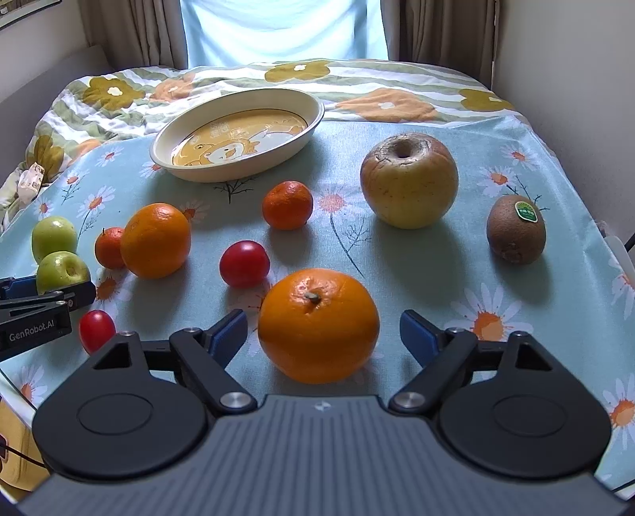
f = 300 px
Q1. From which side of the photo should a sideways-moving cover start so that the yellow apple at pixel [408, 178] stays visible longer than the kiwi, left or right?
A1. Right.

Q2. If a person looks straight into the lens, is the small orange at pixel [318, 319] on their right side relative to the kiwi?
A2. Yes.

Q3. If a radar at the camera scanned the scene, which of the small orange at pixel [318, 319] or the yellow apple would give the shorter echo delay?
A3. The small orange.

